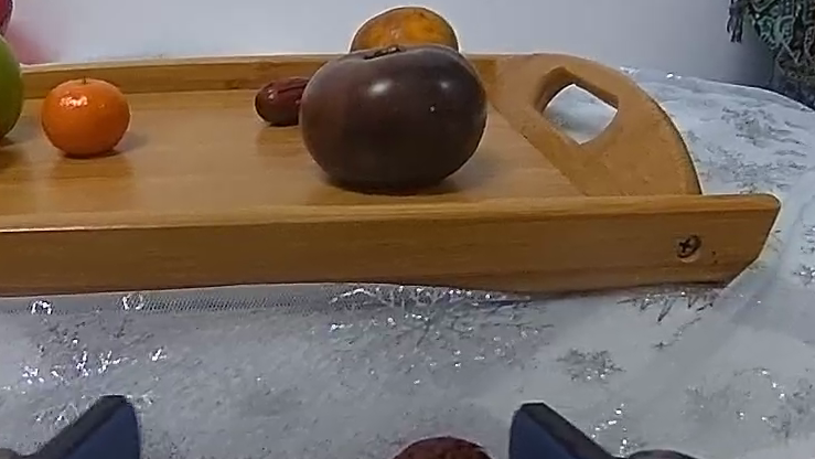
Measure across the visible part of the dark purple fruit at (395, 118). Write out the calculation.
True size ≈ 6.3 cm
Opposite edges: (300, 123), (485, 115)
Size in pixels = √((485 - 300)² + (123 - 115)²) = 185 px
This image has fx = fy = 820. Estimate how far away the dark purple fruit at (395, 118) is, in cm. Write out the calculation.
Depth = focal length · true size / size in pixels = 820 · 6.3 / 185 = 27.9 cm
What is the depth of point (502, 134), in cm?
35.1
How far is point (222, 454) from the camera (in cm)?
16.6
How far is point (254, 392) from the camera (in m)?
0.187
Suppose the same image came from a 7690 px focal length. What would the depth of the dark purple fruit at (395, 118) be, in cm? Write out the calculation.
Depth = focal length · true size / size in pixels = 7690 · 6.3 / 185 = 261.9 cm
